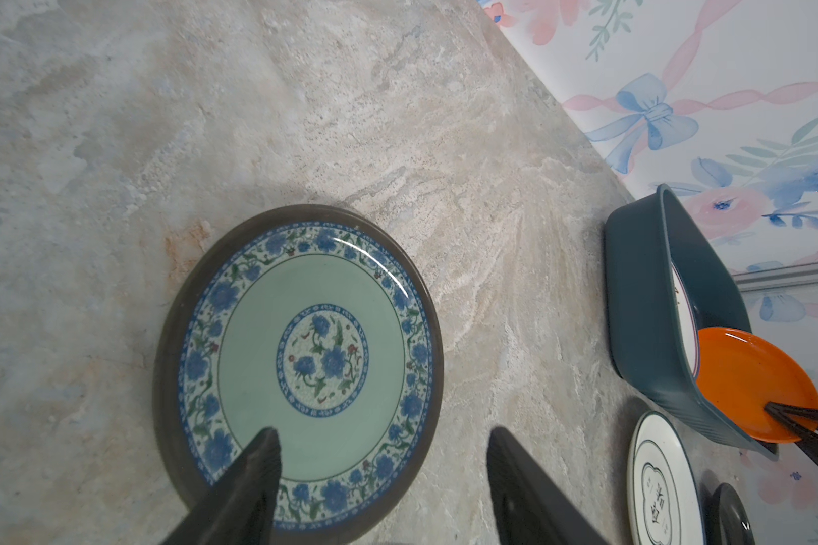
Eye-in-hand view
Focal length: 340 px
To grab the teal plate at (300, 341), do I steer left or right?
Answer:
left
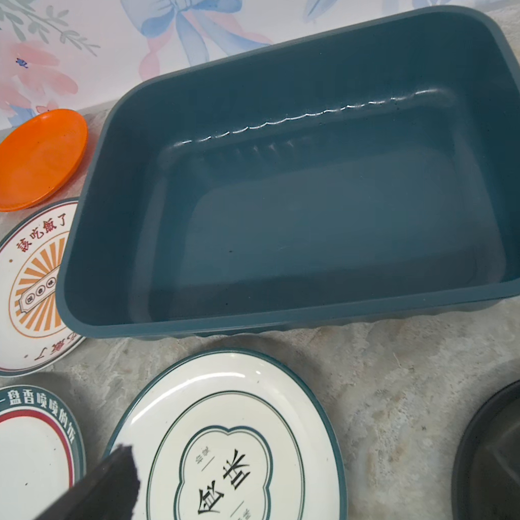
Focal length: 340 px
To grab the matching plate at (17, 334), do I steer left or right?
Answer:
left
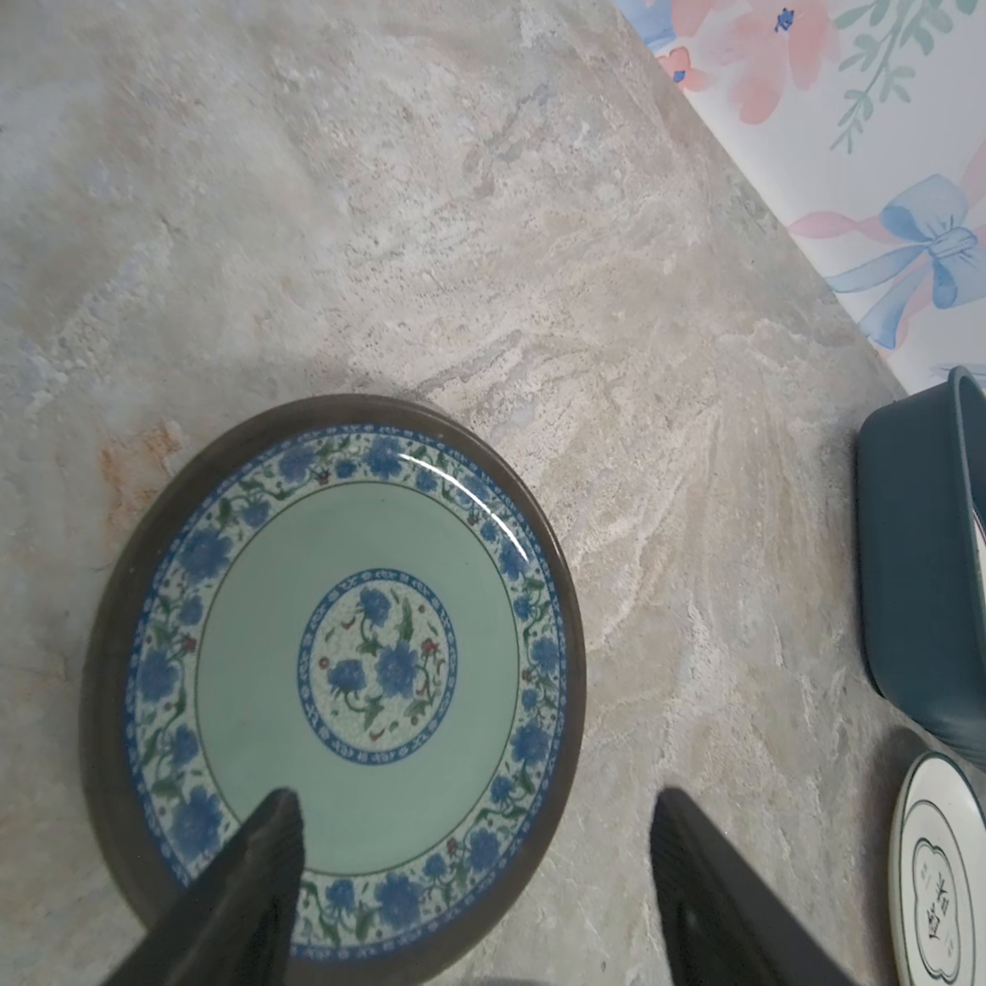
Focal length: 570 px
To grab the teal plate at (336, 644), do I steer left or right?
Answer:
left
